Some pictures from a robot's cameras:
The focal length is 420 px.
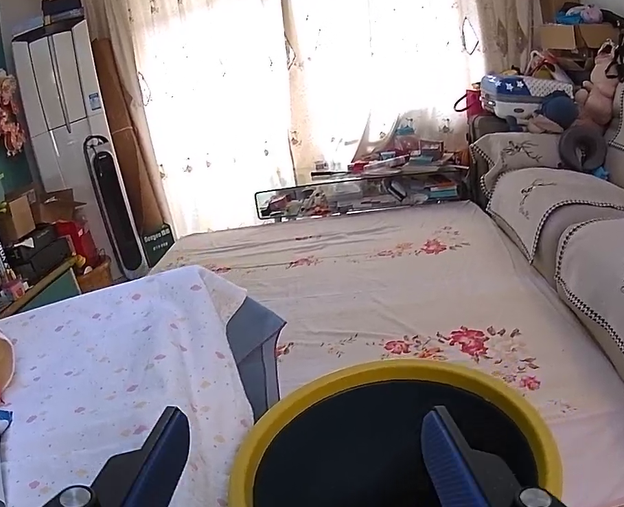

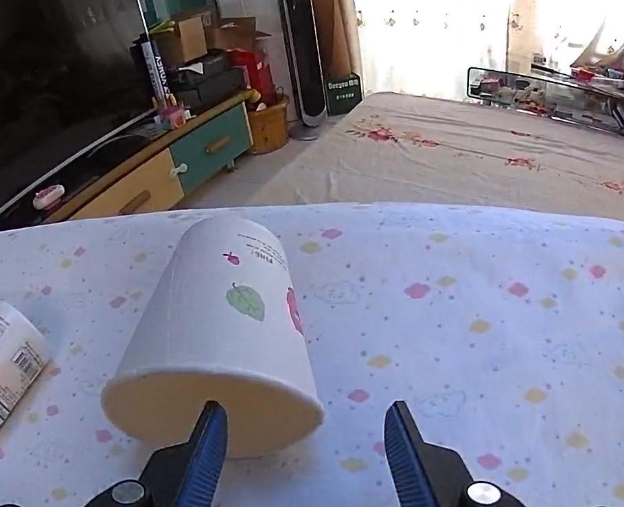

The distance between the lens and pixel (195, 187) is 5.8 feet.
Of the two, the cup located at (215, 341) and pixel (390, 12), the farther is pixel (390, 12).
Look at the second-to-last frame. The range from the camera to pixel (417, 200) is 7.7 feet.
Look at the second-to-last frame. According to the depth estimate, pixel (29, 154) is 7.3 feet from the camera.
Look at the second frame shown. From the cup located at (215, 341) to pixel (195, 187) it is 5.7 feet.
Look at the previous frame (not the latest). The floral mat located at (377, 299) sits 4.7 feet from the camera.
